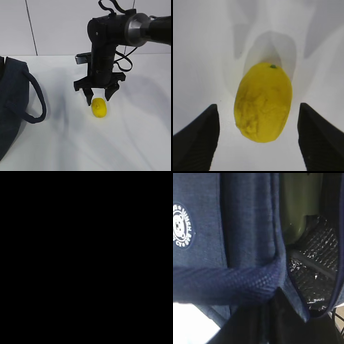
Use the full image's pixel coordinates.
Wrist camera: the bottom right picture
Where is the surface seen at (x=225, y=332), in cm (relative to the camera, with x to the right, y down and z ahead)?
(-1.1, 2.4, 7.9)

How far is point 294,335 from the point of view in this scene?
0.077 metres

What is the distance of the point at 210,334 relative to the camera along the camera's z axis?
0.313 metres

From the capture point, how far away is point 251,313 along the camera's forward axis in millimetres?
91

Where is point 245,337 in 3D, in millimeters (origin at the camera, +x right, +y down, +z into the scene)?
(-4, 25, 76)

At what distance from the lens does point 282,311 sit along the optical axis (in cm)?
9.3

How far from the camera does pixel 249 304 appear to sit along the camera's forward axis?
0.317ft

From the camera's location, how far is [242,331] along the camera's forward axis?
0.261ft

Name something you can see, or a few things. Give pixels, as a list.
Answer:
- navy bag [246,198]
- white round logo [180,225]
- handle strap [193,283]

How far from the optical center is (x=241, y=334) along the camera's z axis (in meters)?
0.078

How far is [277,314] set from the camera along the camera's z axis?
0.297 feet
